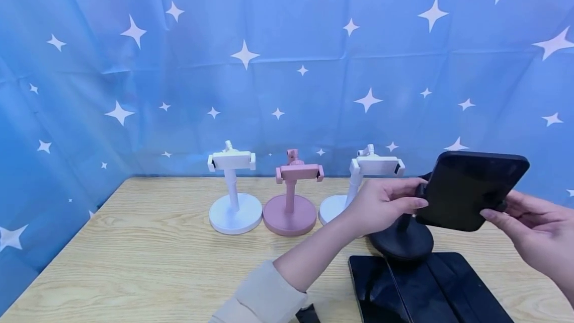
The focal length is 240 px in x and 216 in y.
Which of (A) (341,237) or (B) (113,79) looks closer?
(A) (341,237)

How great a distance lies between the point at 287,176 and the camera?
396 mm

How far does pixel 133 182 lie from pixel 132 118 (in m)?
0.23

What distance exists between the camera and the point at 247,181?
26.45 inches

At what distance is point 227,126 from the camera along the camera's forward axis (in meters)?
0.61

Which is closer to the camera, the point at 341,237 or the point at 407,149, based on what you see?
the point at 341,237

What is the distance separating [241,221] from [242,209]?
0.03 m

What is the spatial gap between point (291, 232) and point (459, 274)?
0.31 m

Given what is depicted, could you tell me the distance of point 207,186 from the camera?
2.130ft

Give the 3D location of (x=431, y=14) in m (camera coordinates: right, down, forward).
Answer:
(0.277, -0.314, 0.471)

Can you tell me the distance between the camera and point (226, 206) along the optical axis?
21.63 inches

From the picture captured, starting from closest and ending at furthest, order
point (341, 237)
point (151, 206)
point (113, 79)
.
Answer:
point (341, 237)
point (113, 79)
point (151, 206)

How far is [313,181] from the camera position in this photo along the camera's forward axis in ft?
2.27

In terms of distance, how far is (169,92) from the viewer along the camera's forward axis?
528mm

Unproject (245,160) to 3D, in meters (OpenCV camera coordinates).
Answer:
(-0.069, -0.002, 0.391)

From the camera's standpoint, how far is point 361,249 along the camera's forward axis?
0.49 m

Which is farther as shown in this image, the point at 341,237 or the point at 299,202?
the point at 299,202

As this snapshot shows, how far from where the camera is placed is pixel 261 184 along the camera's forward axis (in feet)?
2.21

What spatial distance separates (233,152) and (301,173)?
0.12 metres

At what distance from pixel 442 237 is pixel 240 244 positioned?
1.389ft

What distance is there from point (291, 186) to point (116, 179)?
19.76 inches

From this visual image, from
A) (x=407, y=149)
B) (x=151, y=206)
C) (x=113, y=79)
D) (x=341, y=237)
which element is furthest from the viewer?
(x=407, y=149)

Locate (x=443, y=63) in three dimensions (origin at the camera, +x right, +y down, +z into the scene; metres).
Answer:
(0.336, -0.235, 0.529)
